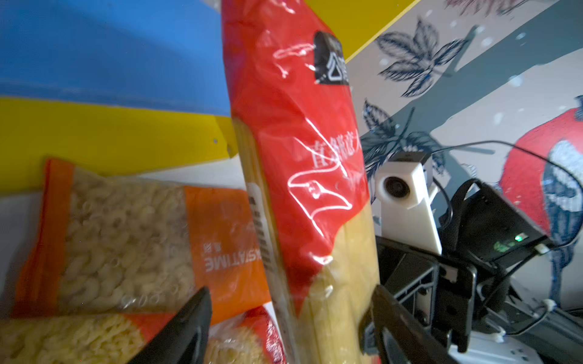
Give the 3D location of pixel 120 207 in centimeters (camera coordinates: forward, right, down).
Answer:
(21.1, -17.5, 2.9)

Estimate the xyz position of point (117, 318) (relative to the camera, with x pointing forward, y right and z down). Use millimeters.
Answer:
(160, -136, 104)

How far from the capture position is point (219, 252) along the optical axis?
0.276 metres

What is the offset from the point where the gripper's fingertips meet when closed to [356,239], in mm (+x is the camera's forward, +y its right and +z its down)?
(15, 36, -20)

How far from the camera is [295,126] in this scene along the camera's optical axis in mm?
86

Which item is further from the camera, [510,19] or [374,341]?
[510,19]

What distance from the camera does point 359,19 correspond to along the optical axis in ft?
0.929

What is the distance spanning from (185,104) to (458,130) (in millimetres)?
618

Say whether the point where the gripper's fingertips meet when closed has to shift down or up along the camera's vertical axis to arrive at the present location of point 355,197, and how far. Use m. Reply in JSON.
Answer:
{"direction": "up", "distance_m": 0.041}

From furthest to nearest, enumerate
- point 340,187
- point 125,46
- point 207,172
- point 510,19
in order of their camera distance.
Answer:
point 510,19, point 207,172, point 125,46, point 340,187

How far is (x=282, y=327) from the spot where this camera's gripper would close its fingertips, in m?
0.028

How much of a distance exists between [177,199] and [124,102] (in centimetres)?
13.3

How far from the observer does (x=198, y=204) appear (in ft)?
0.929

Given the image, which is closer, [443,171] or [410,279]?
[410,279]

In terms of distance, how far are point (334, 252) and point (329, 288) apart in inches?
0.65

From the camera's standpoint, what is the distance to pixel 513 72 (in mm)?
454

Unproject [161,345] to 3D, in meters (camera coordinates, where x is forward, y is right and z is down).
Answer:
(0.063, -0.040, 0.048)

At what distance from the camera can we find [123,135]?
0.273m

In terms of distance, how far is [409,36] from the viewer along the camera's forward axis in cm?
53.4

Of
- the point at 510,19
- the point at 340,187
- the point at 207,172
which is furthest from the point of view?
the point at 510,19

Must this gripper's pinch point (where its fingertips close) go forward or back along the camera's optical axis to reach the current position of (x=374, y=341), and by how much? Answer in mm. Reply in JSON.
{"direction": "forward", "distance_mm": 26}

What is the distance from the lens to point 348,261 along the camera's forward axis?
104 millimetres

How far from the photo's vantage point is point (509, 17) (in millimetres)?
445

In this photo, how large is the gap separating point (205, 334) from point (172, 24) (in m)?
0.294

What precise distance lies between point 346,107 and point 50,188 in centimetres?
26.1

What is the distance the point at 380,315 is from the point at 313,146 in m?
0.073
